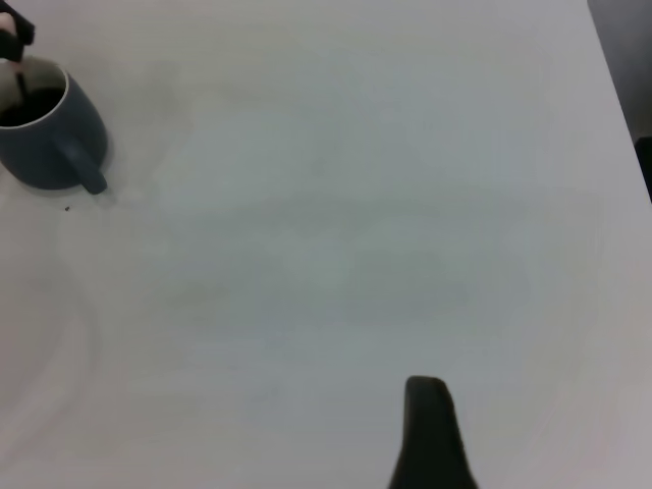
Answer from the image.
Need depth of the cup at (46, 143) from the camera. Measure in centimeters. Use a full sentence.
In camera coordinates, the cup at (46, 143) has a depth of 49.9 centimeters.
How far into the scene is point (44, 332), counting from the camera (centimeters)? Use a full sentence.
Looking through the camera, point (44, 332) is about 49.7 centimeters away.
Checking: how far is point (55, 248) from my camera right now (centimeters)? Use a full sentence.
The z-distance from the camera to point (55, 248) is 53.4 centimeters.
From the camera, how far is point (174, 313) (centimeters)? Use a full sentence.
Point (174, 313) sits 50.5 centimeters from the camera.
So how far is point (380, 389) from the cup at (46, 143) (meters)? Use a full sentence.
Point (380, 389) and the cup at (46, 143) are 0.328 meters apart.
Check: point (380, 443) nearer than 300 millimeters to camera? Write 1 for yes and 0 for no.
0
